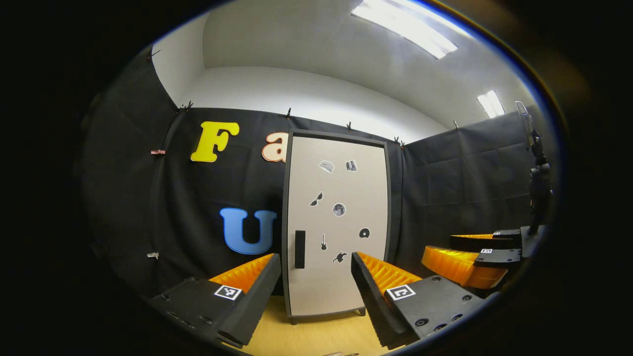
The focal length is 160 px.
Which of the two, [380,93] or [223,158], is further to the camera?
[380,93]

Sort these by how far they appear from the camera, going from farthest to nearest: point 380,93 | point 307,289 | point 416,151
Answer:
1. point 380,93
2. point 416,151
3. point 307,289

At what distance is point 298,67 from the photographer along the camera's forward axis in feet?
5.355

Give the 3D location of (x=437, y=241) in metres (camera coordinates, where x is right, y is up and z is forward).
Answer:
(1.001, -0.557, 0.912)

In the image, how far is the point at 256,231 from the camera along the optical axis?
2.790 feet

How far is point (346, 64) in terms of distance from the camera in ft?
4.954

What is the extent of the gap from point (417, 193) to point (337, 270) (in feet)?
3.800

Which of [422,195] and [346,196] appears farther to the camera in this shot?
[422,195]

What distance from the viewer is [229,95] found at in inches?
49.10

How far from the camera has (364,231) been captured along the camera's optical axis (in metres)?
0.535

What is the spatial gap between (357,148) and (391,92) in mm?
2128

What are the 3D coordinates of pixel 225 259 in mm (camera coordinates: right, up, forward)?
(-554, -554, 756)

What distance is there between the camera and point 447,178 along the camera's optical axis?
3.198 feet

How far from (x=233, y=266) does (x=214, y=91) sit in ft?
6.188

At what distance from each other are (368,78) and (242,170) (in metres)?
2.126

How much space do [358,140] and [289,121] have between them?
0.683m

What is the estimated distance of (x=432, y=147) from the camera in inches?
45.00

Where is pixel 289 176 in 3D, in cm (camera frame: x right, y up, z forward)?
(-8.6, 1.8, 54.1)

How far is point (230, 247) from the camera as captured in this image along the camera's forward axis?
0.783 m

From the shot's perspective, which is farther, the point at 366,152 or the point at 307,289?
the point at 366,152

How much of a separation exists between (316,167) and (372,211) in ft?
0.916

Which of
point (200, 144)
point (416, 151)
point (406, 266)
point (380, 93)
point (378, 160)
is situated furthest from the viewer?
point (380, 93)

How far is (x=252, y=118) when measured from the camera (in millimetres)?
989
